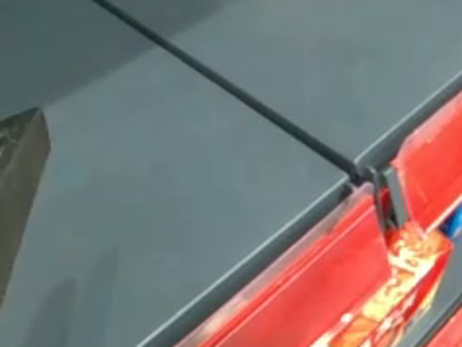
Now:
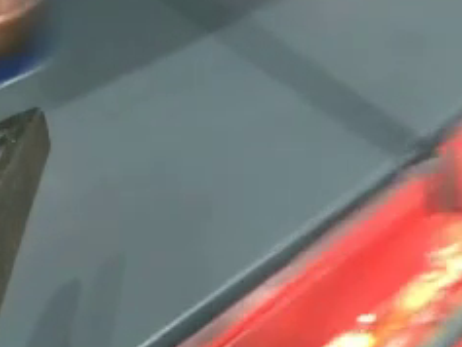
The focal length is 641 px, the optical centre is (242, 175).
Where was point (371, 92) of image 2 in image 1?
[317, 104]
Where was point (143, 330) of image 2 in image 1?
out of view
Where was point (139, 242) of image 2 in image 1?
[79, 274]
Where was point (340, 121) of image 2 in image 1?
[286, 136]
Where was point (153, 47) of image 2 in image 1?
[91, 65]
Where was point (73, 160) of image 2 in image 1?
hidden
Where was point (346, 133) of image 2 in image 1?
[292, 148]
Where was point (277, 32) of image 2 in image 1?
[220, 44]
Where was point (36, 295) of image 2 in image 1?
out of view
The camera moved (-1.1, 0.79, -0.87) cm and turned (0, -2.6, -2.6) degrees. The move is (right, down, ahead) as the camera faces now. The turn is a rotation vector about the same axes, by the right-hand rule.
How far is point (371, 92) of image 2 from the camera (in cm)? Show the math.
Match in image 1: (317, 104)
Lens distortion: small
Without the rotation = (317, 104) rotated by (0, 2.6, 2.6) degrees = (350, 108)
Shift in x = 350 − 371 = -21 px
Pixels from centre = 350 − 242 = 108 px
Depth = (focal length × move right − pixels from centre × move ahead) / shift = (641 × (-1.1) − 108 × (-0.87)) / (-21) = (-705.1 − (-93.96)) / (-21) = -611.14 / (-21) = 29.1 cm
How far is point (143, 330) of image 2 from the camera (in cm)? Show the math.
Match in image 1: out of view, so can't triangulate
Depth by eye ≈ 21.8 cm
